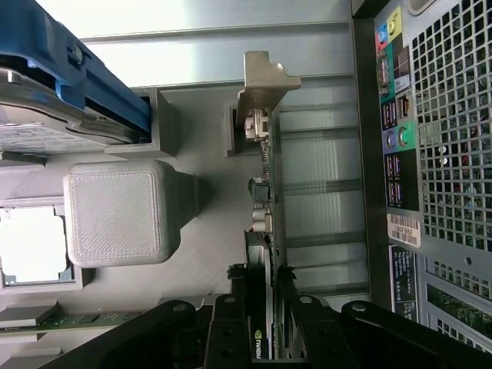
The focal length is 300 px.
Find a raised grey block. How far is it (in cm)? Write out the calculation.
Location: (119, 212)
Endpoints: (129, 161), (136, 264)
Span in the image = sqrt((136 - 129)^2 + (264 - 161)^2) = 103 px
True span: about 2.8 cm
Distance = focal length * true span / span in the image = 300 * 2.8 / 103 = 8.2 cm
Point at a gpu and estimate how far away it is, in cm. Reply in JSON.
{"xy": [267, 196], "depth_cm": 15.4}
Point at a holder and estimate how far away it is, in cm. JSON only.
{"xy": [164, 127], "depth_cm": 19.2}
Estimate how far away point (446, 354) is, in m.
0.07
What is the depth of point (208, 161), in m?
0.22
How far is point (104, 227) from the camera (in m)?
0.08
